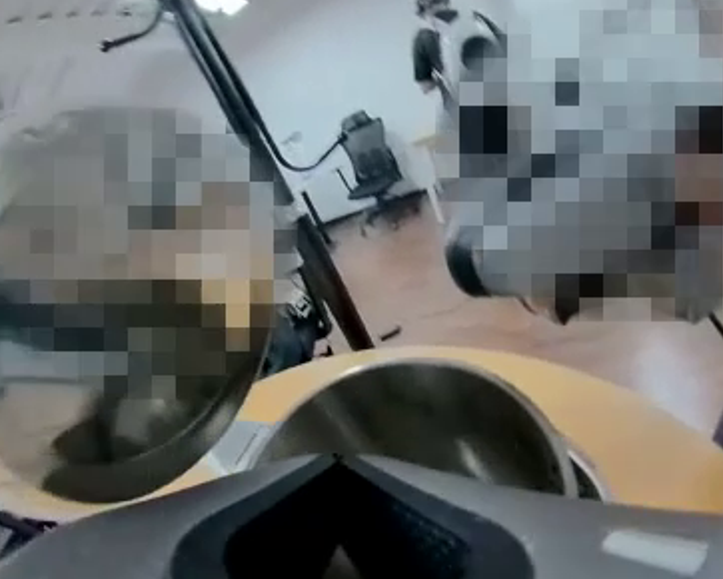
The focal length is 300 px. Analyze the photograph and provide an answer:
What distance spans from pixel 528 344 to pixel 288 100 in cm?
323.1

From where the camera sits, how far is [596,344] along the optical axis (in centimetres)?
120.9

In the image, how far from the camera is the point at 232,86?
1.313 feet

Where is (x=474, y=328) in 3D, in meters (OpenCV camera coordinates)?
(0.618, 0.208, 1.604)

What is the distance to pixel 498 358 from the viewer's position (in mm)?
388

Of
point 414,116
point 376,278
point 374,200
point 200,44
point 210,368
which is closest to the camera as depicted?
point 210,368

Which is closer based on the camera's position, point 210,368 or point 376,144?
point 210,368

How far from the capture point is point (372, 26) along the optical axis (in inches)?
97.42

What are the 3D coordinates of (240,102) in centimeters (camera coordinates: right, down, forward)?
(-18.4, -29.9, 41.4)

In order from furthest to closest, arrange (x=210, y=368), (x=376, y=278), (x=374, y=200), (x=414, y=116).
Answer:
(x=374, y=200) > (x=414, y=116) > (x=376, y=278) > (x=210, y=368)

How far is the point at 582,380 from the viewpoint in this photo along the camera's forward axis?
0.309 metres

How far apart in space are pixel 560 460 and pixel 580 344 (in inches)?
59.85

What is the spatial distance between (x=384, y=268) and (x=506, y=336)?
1.234m

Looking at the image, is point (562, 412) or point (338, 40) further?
point (338, 40)

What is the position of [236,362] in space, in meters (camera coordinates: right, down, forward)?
(-0.048, 0.028, 0.109)

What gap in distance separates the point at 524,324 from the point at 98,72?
13.999ft

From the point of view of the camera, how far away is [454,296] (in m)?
1.876

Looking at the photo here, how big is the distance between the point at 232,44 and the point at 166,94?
1001 mm

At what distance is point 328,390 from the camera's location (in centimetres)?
15.6

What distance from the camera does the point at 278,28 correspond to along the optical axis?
8.255 ft

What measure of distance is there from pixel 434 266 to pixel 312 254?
70.83 inches

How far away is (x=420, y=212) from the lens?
3171 millimetres

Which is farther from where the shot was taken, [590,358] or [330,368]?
[590,358]
